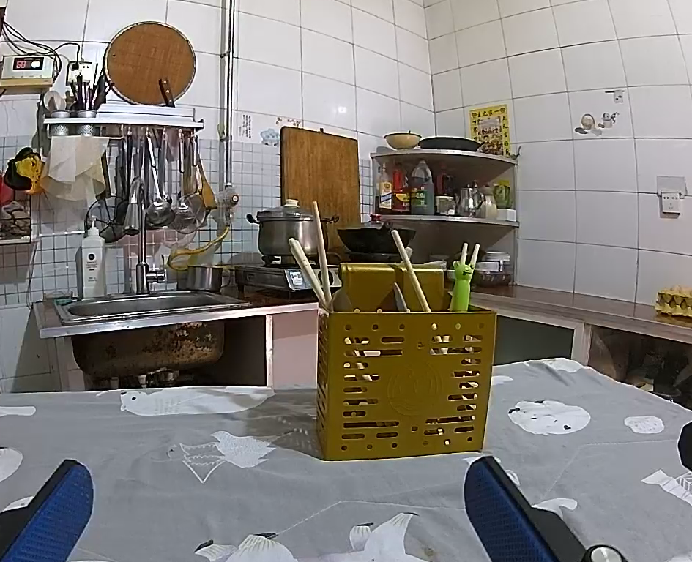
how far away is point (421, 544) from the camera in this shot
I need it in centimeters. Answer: Roughly 24.7 cm
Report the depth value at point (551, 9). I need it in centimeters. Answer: Roughly 188.2 cm
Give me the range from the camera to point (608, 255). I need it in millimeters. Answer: Roughly 1840 mm
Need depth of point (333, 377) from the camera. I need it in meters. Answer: Roughly 0.361 m
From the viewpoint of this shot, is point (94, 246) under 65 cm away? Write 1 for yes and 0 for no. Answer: 0
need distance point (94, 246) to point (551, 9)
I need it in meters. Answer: Roughly 2.408 m
